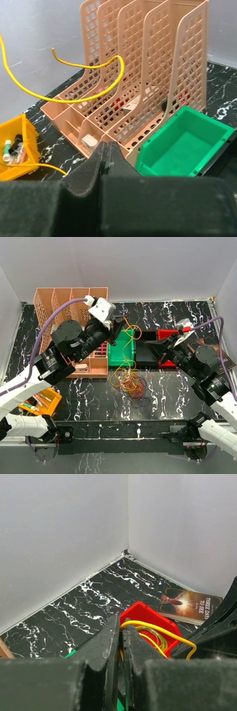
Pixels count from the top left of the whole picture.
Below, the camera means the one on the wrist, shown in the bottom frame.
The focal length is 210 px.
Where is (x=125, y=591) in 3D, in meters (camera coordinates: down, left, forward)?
(-0.003, -0.026, 0.806)

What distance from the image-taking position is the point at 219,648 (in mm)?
229

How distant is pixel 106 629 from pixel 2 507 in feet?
1.93

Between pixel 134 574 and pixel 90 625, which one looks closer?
pixel 90 625

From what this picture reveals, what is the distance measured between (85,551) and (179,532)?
354 millimetres

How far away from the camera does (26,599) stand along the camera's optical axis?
28.86 inches

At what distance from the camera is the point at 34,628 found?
0.70 metres

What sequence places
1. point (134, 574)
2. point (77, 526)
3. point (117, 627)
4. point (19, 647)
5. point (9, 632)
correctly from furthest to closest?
point (134, 574), point (77, 526), point (9, 632), point (19, 647), point (117, 627)

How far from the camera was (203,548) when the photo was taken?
70.7 cm

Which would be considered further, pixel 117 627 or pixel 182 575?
pixel 182 575

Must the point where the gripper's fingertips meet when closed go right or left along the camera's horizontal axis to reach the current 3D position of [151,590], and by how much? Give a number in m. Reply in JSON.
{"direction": "right", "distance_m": 0.125}

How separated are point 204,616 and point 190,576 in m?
0.19

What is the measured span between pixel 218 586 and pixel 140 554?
37.0 centimetres

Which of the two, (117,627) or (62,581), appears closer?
(117,627)

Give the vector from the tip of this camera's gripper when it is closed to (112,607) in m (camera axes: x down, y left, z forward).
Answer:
(0.032, 0.022, 0.603)

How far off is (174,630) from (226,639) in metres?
0.38

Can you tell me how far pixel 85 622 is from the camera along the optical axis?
0.71 m

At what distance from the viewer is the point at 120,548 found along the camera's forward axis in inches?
38.03

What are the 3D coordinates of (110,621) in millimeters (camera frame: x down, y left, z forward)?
(18, 5, 131)

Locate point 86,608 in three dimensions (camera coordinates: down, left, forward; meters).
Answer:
(0.055, 0.113, 0.757)

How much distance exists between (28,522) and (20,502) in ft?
0.19

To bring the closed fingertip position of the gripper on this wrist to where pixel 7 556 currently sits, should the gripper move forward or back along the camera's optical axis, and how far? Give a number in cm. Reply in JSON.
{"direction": "forward", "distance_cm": 47.7}

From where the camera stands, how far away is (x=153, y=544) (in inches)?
34.13

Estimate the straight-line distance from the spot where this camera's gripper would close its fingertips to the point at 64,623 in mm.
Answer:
597

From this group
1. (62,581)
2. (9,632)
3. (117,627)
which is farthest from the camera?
(62,581)

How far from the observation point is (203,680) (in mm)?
31

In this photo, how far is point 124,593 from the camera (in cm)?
80.0
